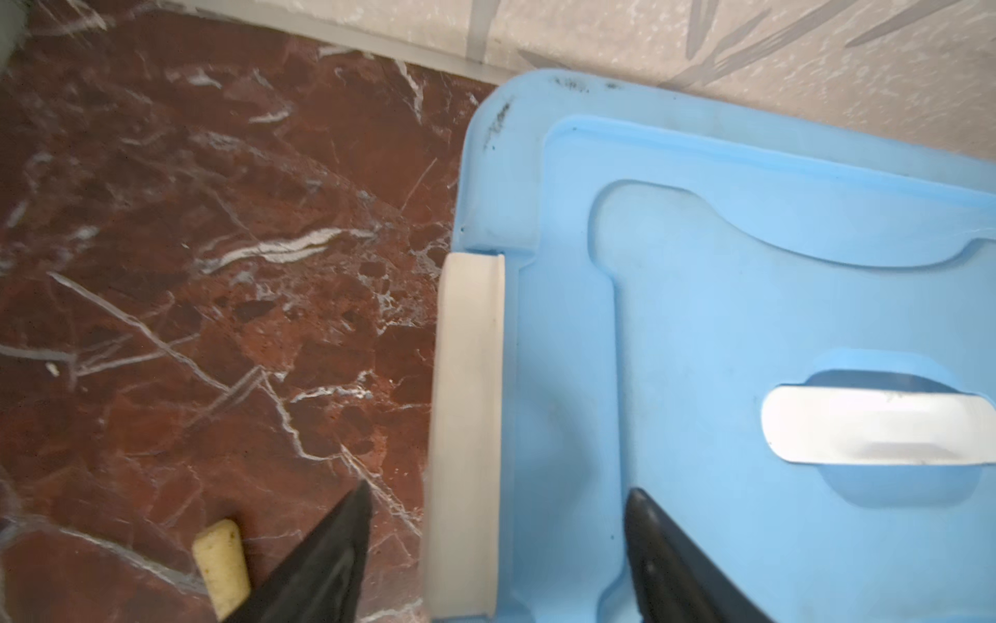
tool tip to the blue lid at (734, 252), distance please
Roughly 12.2 cm.
